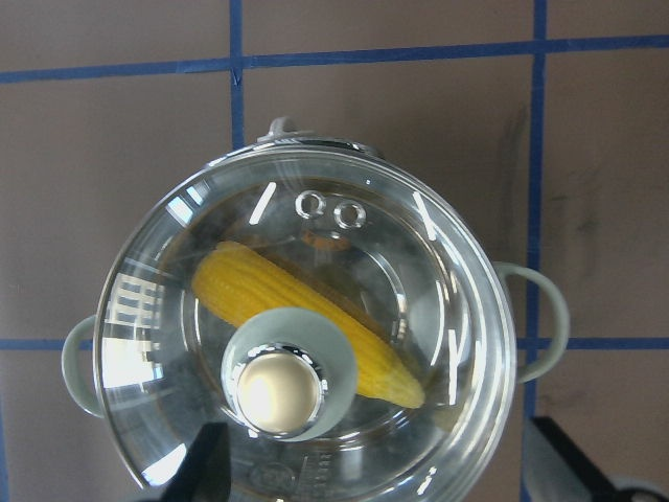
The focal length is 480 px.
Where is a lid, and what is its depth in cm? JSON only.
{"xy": [368, 391], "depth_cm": 32.8}
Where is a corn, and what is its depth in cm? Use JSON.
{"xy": [237, 284], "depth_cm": 32.3}
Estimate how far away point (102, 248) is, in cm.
42.6
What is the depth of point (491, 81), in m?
0.38
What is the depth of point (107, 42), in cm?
40.8
